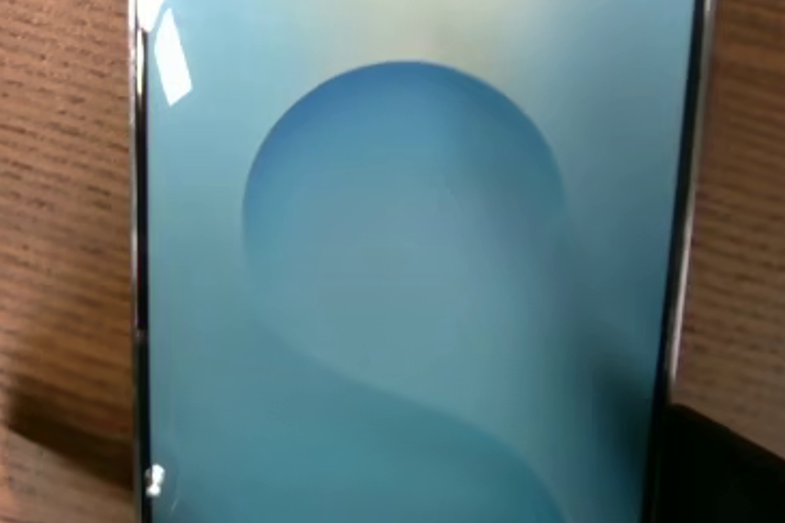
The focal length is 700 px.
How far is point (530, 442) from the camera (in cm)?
9.3
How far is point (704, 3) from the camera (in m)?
0.09
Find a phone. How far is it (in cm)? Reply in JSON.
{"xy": [425, 5], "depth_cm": 8.5}
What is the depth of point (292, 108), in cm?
8.8
